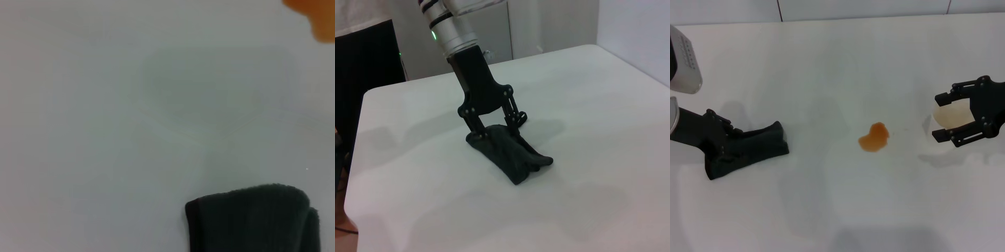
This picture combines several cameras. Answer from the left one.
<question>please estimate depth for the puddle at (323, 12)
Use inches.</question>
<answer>~12.4in</answer>
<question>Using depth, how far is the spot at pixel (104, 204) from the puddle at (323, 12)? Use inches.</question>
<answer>~8.3in</answer>
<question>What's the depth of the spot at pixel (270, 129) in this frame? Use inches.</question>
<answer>~10.4in</answer>
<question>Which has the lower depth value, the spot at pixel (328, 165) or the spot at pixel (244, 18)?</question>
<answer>The spot at pixel (328, 165)</answer>
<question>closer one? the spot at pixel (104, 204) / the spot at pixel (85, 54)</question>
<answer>The spot at pixel (104, 204)</answer>
